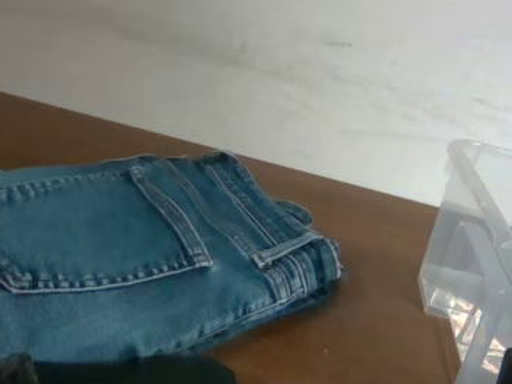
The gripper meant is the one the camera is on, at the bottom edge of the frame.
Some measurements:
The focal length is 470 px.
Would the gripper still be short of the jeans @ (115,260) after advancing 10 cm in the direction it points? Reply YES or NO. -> YES
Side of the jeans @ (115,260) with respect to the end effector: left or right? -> left
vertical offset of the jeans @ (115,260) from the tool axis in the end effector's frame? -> 9.4 cm down
